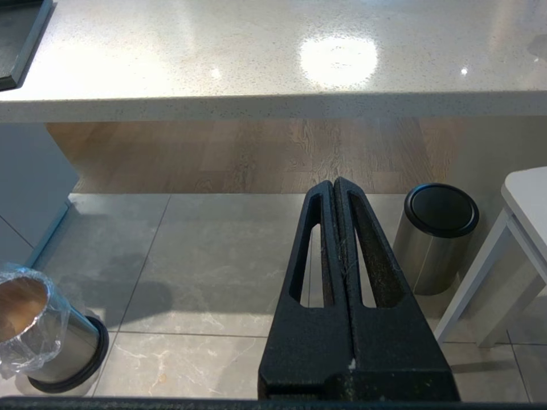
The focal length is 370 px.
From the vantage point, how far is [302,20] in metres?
0.629

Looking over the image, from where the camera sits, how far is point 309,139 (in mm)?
1697

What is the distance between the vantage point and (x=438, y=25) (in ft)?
1.882

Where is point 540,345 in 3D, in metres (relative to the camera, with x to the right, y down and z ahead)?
(0.774, 0.408, 0.987)

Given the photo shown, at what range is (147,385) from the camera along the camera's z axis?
1058mm

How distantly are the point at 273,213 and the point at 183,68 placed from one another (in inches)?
35.73

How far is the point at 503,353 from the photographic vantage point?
0.987 meters

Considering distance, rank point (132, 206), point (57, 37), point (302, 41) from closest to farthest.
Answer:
point (302, 41) → point (57, 37) → point (132, 206)

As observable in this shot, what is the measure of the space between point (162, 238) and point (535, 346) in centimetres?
127.0

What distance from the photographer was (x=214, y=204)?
1.486 m

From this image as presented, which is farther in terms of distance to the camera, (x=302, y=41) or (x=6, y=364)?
(x=6, y=364)

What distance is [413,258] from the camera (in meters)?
1.042

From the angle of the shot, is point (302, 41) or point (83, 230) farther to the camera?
point (83, 230)

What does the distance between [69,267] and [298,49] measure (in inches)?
47.09

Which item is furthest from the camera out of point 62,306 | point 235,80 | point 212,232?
point 212,232

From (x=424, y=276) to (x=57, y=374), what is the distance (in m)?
1.073

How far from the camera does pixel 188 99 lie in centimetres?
50.4

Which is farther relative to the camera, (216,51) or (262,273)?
(262,273)

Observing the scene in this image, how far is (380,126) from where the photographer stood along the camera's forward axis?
1.728 meters

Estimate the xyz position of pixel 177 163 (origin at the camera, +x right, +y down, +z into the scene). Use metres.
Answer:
(-0.423, -0.183, 1.675)

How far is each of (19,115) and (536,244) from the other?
28.98 inches

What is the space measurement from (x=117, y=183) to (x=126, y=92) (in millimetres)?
1200

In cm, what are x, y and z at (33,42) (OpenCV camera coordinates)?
(-40.5, -27.6, 65.5)
